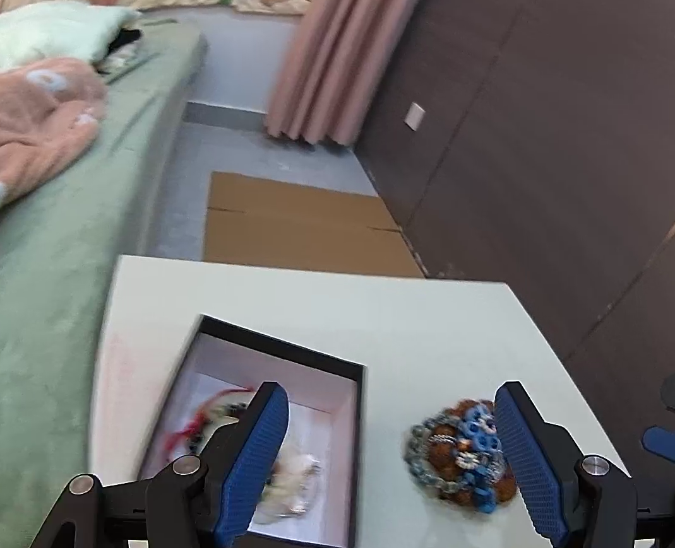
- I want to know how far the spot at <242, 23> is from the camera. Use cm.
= 132.8
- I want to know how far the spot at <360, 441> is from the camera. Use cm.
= 18.8
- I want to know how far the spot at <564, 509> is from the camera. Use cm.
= 5.8
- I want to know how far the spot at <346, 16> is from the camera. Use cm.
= 128.7
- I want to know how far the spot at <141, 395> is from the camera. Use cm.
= 22.0
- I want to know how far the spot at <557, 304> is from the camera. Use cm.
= 74.3
